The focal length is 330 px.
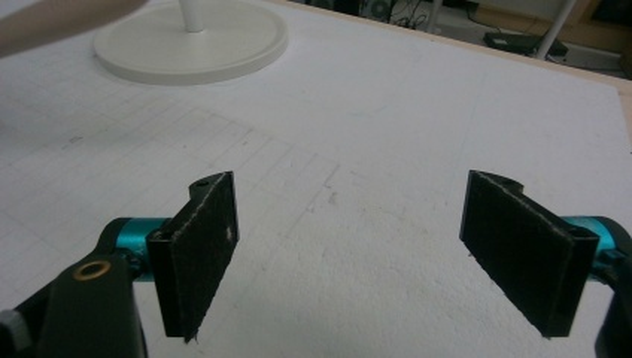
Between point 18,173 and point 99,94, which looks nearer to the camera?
point 18,173

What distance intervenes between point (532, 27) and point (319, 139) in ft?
7.76

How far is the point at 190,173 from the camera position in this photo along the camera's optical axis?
0.723 feet

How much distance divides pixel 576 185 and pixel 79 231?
322mm

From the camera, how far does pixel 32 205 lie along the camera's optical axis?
0.20 m

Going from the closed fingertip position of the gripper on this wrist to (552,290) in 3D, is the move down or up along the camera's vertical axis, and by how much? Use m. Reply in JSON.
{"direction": "down", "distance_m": 0.017}

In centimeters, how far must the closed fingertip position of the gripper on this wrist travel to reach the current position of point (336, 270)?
7.4

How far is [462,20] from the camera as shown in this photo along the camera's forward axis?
7.366 ft

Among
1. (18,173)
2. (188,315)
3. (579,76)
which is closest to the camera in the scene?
(188,315)

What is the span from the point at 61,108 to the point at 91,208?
13.0 centimetres

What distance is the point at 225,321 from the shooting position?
0.501 feet

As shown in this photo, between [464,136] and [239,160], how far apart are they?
0.586 ft

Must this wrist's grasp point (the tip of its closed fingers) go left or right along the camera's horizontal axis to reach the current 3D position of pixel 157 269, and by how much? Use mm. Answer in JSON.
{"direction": "left", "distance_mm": 41}

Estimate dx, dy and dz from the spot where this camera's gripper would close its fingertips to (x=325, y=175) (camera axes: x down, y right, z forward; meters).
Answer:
(-0.009, -0.002, 0.111)

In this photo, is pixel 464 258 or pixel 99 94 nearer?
pixel 464 258

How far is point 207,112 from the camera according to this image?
0.891 ft

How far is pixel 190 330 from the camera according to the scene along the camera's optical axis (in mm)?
69

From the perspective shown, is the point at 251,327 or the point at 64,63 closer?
the point at 251,327

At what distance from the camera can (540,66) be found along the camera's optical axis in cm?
36.7

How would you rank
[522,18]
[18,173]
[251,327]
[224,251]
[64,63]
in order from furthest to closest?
[522,18] > [64,63] > [18,173] > [251,327] > [224,251]

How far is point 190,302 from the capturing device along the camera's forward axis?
0.227 feet

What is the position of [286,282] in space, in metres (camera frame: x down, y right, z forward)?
(0.054, -0.015, 0.168)

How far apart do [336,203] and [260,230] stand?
0.05m

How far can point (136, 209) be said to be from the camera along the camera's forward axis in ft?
0.65

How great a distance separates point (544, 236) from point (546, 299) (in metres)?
0.01

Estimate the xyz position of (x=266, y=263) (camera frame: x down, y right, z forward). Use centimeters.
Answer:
(4.6, -2.7, 17.5)

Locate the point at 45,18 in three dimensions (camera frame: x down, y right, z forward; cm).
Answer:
(-9.0, -15.2, 18.1)
